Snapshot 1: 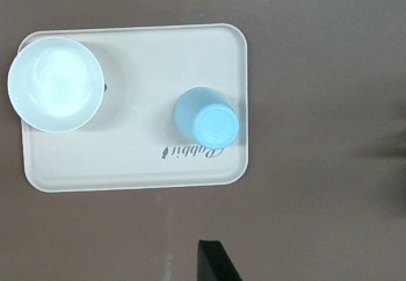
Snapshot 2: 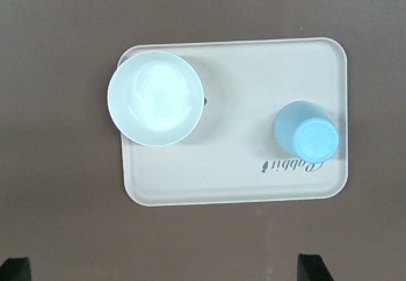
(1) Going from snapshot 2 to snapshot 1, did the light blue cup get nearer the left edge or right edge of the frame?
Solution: left edge
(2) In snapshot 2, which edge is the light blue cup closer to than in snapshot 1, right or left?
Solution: right
